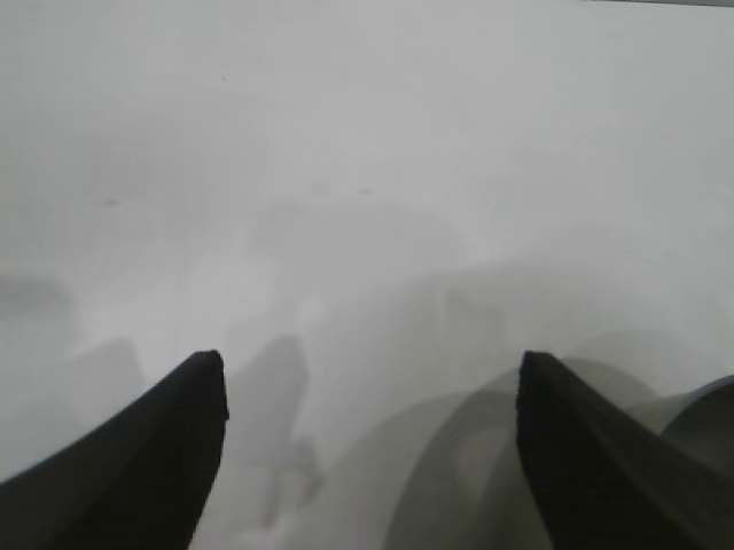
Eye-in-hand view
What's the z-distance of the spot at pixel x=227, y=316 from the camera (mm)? about 229 mm
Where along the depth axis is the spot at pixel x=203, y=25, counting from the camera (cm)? about 25.2 cm
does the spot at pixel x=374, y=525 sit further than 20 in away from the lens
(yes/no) no
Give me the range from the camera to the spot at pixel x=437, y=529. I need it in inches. about 9.9 in
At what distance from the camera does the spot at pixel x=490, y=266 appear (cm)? about 29.6 cm
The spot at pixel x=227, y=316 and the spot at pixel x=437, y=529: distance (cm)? about 12.6 cm
